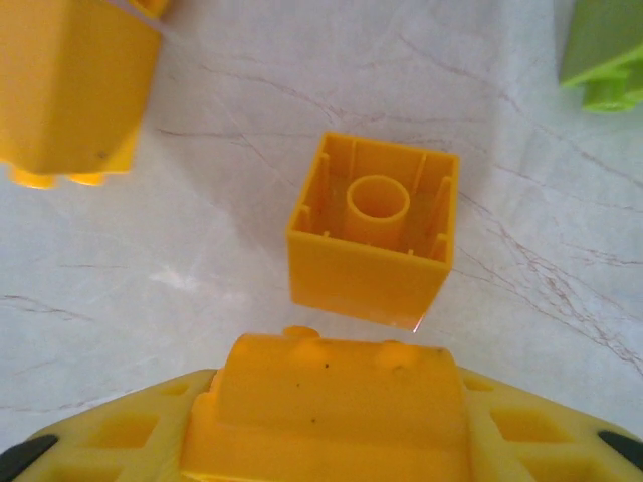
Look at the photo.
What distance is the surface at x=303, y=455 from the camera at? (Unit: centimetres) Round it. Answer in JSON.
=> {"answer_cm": 6}
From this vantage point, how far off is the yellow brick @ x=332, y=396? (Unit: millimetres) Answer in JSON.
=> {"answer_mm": 68}
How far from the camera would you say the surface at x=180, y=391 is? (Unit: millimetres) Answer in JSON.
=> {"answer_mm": 81}
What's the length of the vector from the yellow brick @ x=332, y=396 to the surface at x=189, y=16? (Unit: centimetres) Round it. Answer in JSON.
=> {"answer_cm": 10}
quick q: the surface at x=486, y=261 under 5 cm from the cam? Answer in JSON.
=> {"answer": false}
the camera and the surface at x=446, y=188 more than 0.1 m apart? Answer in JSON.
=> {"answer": false}
